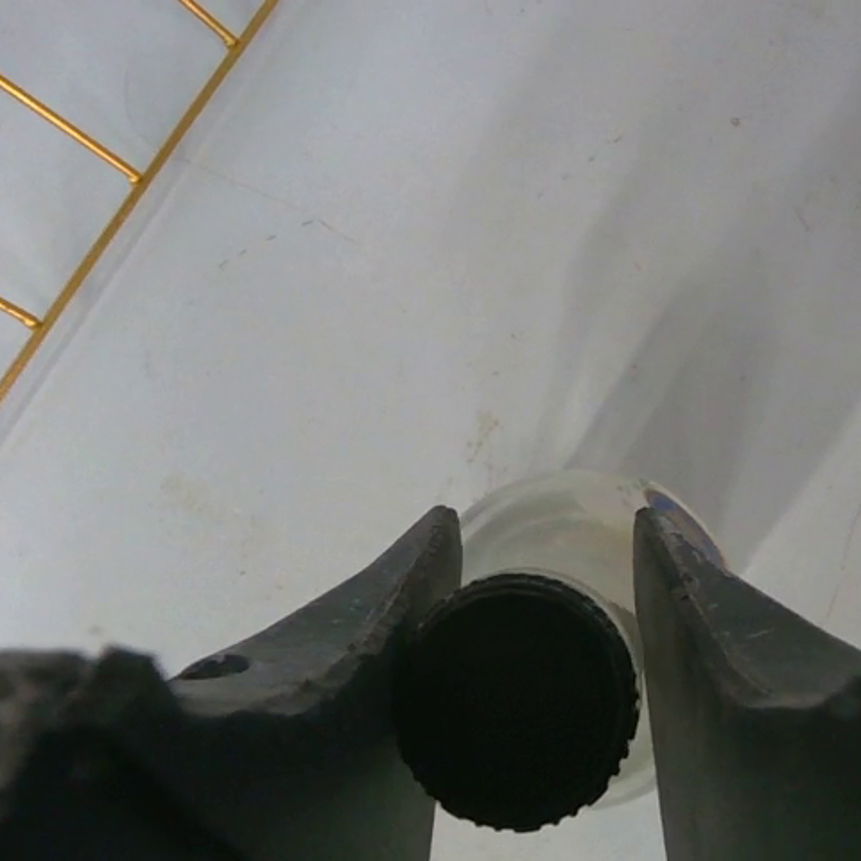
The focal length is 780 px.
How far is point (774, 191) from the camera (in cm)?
36.0
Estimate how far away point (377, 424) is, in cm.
35.6
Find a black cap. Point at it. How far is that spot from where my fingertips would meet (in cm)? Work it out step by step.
Where the fingertips would meet: at (542, 525), depth ≈ 14.9 cm
Black cap: at (515, 698), depth ≈ 8.6 cm
Forward = object depth - fingertip depth = 8.6 - 14.9 = -6.3 cm
Right of the fingertips ≈ -0.3 cm
Down from the fingertips ≈ 1.2 cm
Distance = √(forward² + right² + down²) = √((-6.3)² + (-0.3)² + 1.2²) = 6.4 cm
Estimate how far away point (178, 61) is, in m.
0.404
